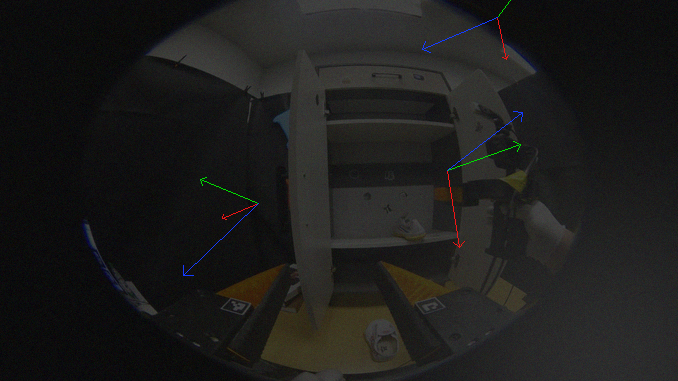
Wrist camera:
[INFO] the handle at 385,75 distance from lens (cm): 44.3
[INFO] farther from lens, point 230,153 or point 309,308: point 230,153
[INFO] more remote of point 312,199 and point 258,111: point 258,111
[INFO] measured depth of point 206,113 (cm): 58.6
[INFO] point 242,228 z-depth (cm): 82.3
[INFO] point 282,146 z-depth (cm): 94.4
